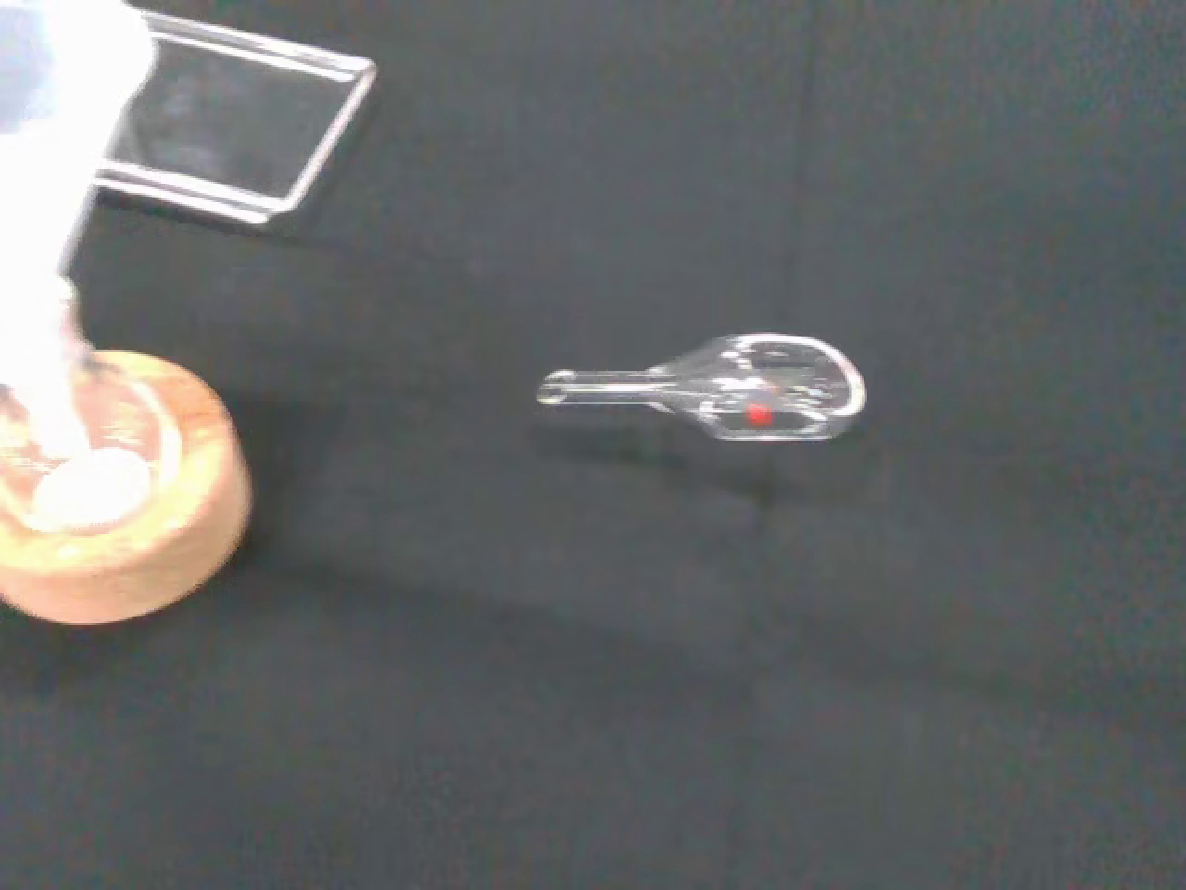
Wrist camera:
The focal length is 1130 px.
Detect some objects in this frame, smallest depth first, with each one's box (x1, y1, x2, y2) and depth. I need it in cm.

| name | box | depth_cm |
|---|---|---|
| clear glass flask | [0, 280, 182, 534] | 30.9 |
| white translucent bottle | [0, 0, 180, 534] | 30.9 |
| round wooden base | [0, 352, 252, 625] | 31.8 |
| clear glass flask | [537, 334, 867, 441] | 37.3 |
| clear plastic tray | [96, 11, 376, 226] | 45.3 |

